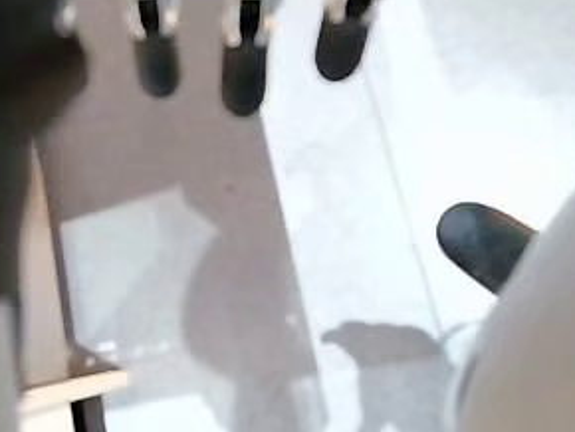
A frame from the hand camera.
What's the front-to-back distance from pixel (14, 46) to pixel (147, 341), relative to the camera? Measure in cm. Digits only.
59.3
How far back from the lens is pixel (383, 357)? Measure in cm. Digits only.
61.9
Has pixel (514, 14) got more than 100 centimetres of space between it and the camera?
Nope
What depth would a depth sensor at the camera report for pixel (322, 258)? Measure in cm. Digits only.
63.4
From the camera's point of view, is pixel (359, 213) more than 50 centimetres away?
Yep
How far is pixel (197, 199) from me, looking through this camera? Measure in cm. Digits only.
65.4
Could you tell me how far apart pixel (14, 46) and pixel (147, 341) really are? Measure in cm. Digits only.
62.4
